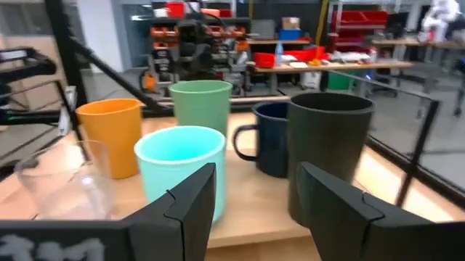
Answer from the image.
The lateral offset of the blue mug at [182, 167] from the gripper fingertips is 5.3 centimetres to the left.
Lining my fingers up with the black cup at [328, 145] takes a sideways move of 6.9 centimetres to the right.
The axial distance from the jaws to the black cup at [328, 145] is 8.6 centimetres.
The fingertips would come level with the blue mug at [182, 167] after a forward move of 7.5 centimetres.
